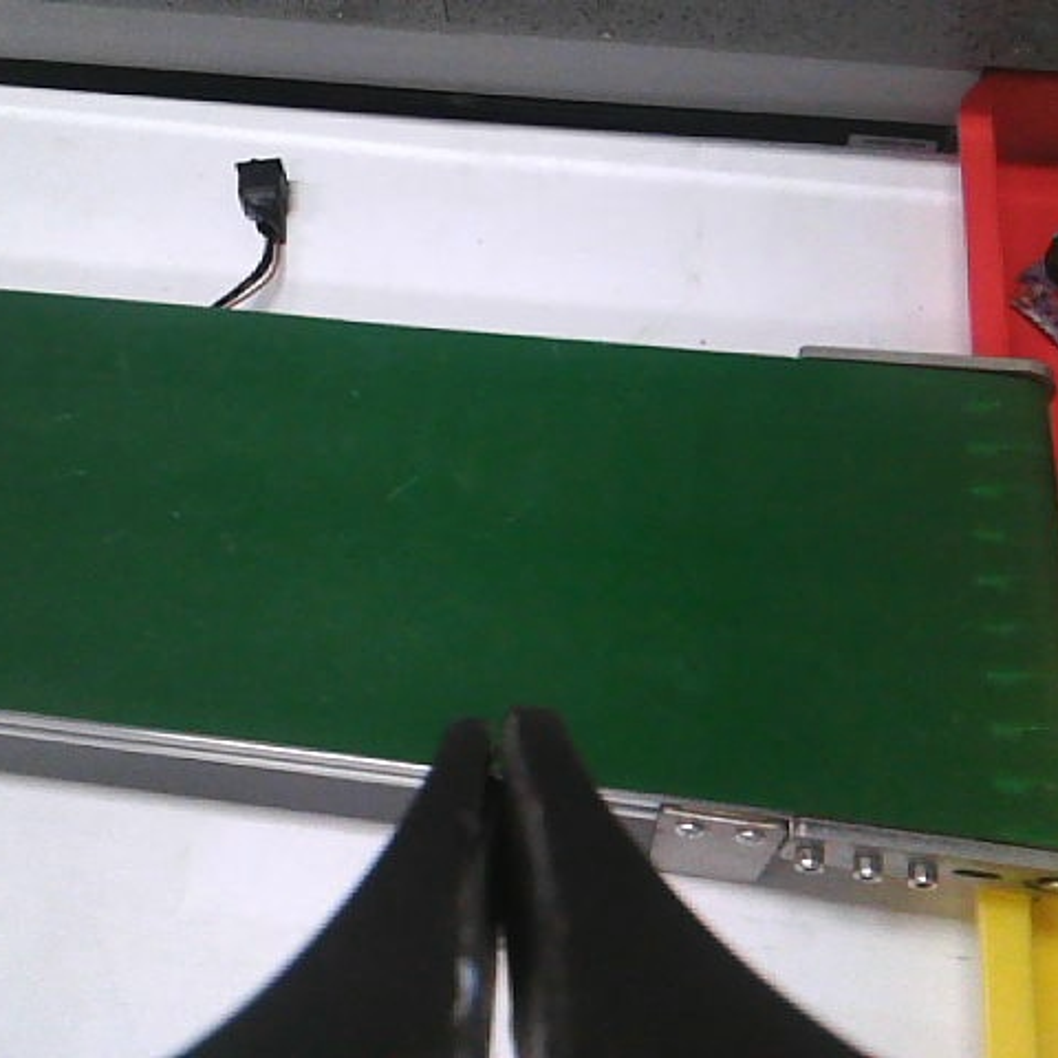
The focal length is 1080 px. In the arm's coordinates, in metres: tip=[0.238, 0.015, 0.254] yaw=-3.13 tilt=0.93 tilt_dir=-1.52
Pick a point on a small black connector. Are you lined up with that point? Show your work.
Small black connector: pixel (261, 177)
Going straight down, the gripper lands at: (574, 1024)
Error right in the image ≈ -0.120 m
Error up in the image ≈ 0.346 m
Image right, in the arm's axes = (cos(yaw), sin(yaw)) = (cos(-3.13), sin(-3.13)) = (-1.000, -0.012)
Image up, in the arm's axes = (-sin(yaw), cos(yaw)) = (0.012, -1.000)
Move = error right × image right + error up × image up = -0.120 × (-1.000, -0.012) + 0.346 × (0.012, -1.000) = (0.124, -0.345) m
New position = tip + move = (0.238, 0.015) + (0.124, -0.345) = (0.362, -0.330) m
Length of the move = √(0.124² + (-0.345)²) = 0.367 m
Lined up (within 0.02 m)? 0.367 ≥ 0.02, so no
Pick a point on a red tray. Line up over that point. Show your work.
Red tray: pixel (1028, 126)
Going straight down, the gripper lands at: (574, 1024)
Error right in the image ≈ 0.206 m
Error up in the image ≈ 0.339 m
Image right, in the arm's axes = (cos(yaw), sin(yaw)) = (cos(-3.13), sin(-3.13)) = (-1.000, -0.012)
Image up, in the arm's axes = (-sin(yaw), cos(yaw)) = (0.012, -1.000)
Move = error right × image right + error up × image up = 0.206 × (-1.000, -0.012) + 0.339 × (0.012, -1.000) = (-0.202, -0.341) m
New position = tip + move = (0.238, 0.015) + (-0.202, -0.341) = (0.036, -0.326) m
Length of the move = √((-0.202)² + (-0.341)²) = 0.396 m
Already lined up (within 0.02 m)? 0.396 ≥ 0.02, so no
